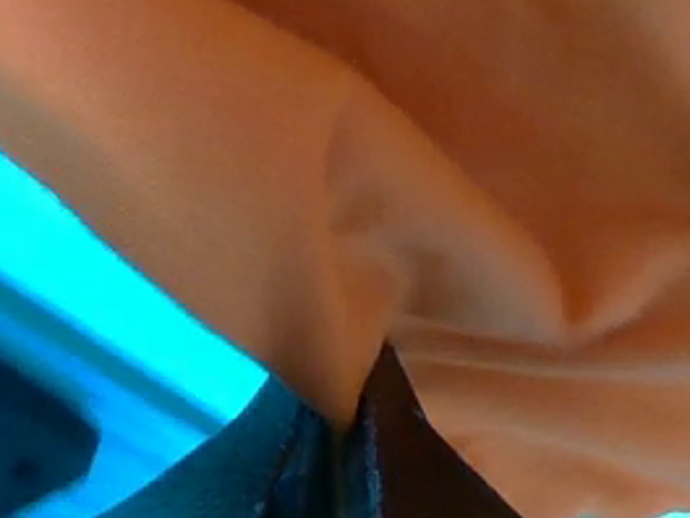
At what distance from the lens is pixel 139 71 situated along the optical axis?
114mm

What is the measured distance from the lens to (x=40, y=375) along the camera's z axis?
20.3cm

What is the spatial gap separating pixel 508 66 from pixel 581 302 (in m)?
0.04

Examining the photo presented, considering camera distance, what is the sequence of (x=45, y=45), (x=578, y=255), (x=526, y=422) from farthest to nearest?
(x=526, y=422)
(x=578, y=255)
(x=45, y=45)

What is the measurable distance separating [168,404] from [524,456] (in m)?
0.07

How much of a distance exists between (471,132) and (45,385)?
109 mm

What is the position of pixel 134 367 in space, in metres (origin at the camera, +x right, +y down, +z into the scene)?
(-0.040, 0.021, 0.197)

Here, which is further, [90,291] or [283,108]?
[90,291]

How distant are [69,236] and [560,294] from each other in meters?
0.08

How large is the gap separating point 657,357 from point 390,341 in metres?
0.04

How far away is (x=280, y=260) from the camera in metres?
0.12

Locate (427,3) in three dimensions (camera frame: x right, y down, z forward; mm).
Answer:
(11, -33, 131)

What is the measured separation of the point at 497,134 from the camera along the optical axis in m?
0.14

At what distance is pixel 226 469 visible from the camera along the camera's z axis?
0.311ft

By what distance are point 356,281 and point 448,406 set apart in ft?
0.13

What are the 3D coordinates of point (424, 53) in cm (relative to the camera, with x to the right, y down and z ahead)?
(1.1, -2.7, 13.5)

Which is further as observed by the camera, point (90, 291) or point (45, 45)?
point (90, 291)

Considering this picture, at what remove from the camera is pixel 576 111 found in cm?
14.0

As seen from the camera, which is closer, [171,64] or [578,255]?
[171,64]

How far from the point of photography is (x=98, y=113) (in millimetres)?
114

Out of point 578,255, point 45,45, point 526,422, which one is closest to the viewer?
point 45,45

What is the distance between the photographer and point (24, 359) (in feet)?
0.66

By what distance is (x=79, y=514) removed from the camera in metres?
0.23
